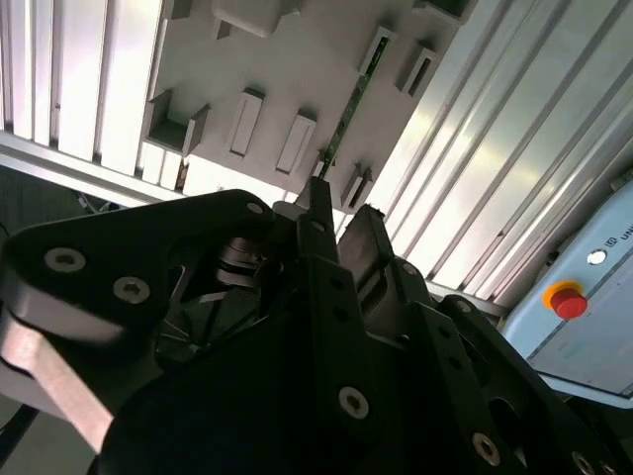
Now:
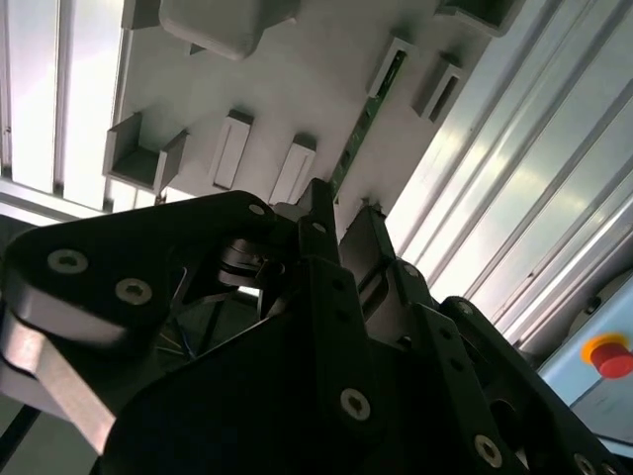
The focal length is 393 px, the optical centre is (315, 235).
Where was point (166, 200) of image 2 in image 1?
[188, 168]
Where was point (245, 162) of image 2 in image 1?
[257, 132]
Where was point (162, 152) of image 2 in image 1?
[191, 121]
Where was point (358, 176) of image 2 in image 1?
[351, 144]
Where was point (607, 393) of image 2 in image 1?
[568, 337]
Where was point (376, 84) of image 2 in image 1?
[365, 64]
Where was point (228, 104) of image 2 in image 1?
[245, 82]
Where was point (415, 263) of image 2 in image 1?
[401, 223]
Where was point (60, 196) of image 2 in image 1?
[98, 163]
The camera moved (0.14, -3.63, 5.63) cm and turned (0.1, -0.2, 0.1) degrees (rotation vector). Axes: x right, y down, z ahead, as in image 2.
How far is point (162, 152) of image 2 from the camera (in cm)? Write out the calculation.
Match in image 1: (191, 121)
Lens distortion: small
With the camera's turn undone = (191, 121) rotated by (-0.1, 0.2, -0.1) degrees = (192, 122)
Disparity in x = 192 - 162 = 30 px
Pixels from centre = 192 - 315 = -123 px
Depth = (focal length * move right - pixels from centre * move ahead) / disparity = (393 * 0.14 - (-123) * 5.63) / 30 = (55.02 - (-692.49)) / 30 = 747.51 / 30 = 24.9 cm
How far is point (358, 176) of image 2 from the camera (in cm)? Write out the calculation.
Match in image 1: (351, 144)
Lens distortion: small
With the camera's turn undone = (351, 144) rotated by (-0.1, 0.2, -0.1) degrees = (352, 145)
Disparity in y = 145 - 176 = -31 px
Pixels from centre = 145 - 235 = -90 px
Depth = (focal length * move down - pixels from centre * move ahead) / disparity = (393 * (-3.63) - (-90) * 5.63) / (-31) = (-1426.59 - (-506.7)) / (-31) = -919.89 / (-31) = 29.7 cm
